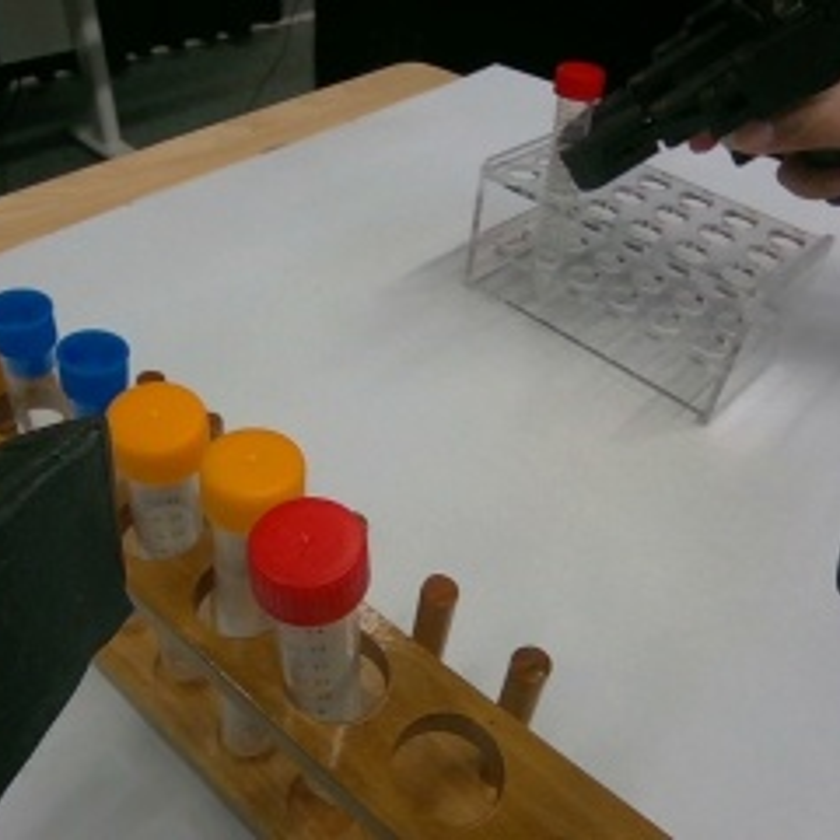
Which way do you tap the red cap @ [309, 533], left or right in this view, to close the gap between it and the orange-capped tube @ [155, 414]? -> left
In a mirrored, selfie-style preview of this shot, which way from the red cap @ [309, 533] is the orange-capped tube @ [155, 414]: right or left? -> right
